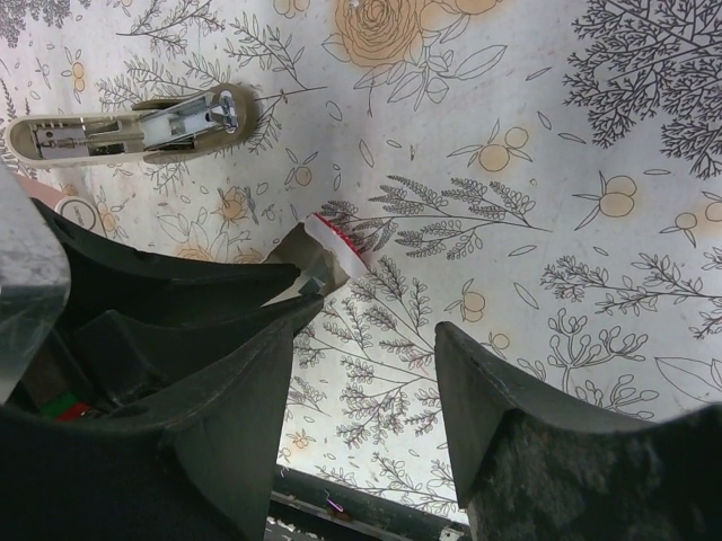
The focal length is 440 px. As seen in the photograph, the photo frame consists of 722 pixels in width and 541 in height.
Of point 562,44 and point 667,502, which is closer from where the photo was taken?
point 667,502

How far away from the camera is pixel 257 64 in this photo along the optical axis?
8.27 inches

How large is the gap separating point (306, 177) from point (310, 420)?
0.432ft

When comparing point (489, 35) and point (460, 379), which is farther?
point (489, 35)

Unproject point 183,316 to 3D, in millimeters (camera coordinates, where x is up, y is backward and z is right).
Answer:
(-16, -169, -70)

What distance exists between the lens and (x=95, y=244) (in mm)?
132

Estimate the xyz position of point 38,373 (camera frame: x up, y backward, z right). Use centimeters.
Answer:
(-2.2, -9.7, -7.3)

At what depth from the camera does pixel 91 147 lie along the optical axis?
21.1 centimetres

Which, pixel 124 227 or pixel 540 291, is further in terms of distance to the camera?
pixel 124 227

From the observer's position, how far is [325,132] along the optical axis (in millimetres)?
203

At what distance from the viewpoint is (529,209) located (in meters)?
0.172

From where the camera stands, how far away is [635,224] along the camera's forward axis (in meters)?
0.158

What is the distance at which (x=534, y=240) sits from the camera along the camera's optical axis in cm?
17.4

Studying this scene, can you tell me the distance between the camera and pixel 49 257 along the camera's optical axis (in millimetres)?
63

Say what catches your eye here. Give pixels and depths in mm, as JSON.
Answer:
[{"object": "small pale pink stapler", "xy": [125, 130], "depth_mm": 219}]

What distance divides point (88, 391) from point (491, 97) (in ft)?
0.532

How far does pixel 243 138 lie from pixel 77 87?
0.136 meters

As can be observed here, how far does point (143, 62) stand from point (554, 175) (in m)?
0.222
